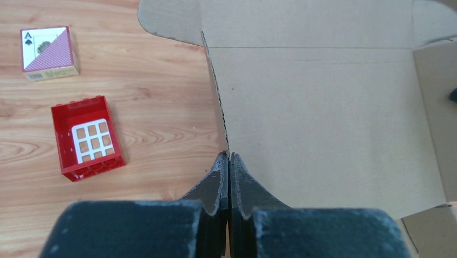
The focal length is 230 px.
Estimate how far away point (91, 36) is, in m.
0.404
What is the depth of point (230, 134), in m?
0.185
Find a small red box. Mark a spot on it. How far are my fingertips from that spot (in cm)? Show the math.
Where the fingertips would meet: at (230, 158), depth ~ 14.9 cm
Small red box: at (86, 138), depth ~ 31.4 cm
Forward = object depth - fingertip depth = 31.4 - 14.9 = 16.5 cm
Right of the fingertips ~ -19.8 cm
Down from the fingertips ~ -0.7 cm
Total distance = sqrt(forward**2 + right**2 + down**2) = sqrt(16.5**2 + (-19.8)**2 + (-0.7)**2) = 25.8 cm
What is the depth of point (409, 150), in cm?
24.9
